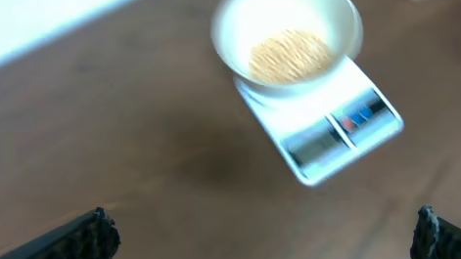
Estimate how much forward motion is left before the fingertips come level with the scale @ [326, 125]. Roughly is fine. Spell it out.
Twenty-nine centimetres.
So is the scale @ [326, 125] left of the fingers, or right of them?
Right.
